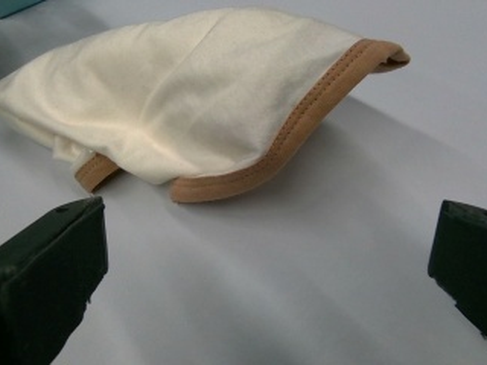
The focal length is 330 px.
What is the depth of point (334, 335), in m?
0.124
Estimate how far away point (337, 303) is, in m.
0.131
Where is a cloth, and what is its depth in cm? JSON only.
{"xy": [194, 107], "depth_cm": 14.3}
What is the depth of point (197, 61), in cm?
14.0
